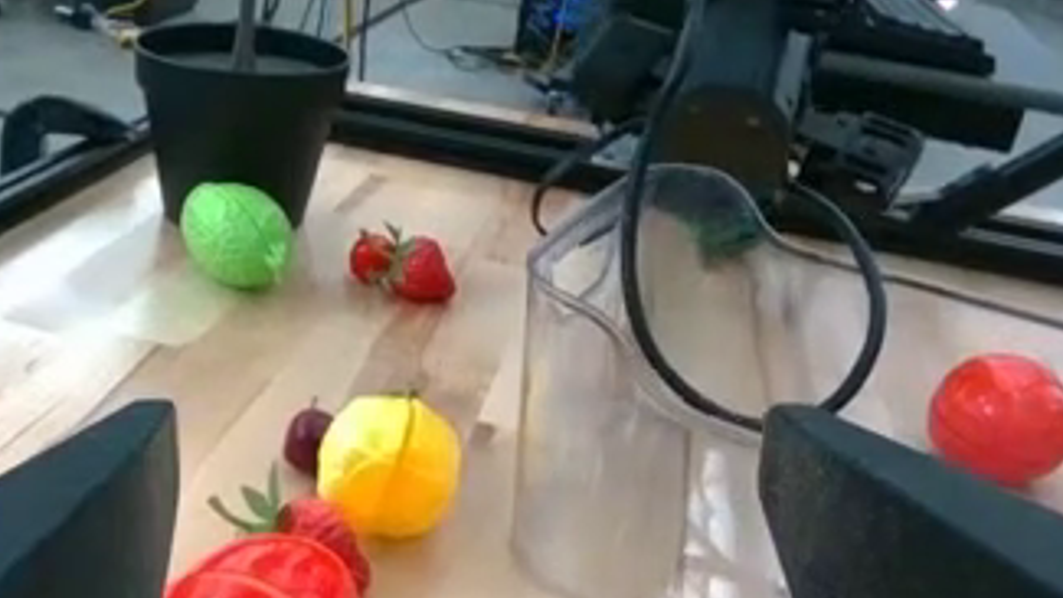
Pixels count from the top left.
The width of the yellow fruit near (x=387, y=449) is 4.9 cm.
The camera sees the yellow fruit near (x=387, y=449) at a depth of 36.1 cm.
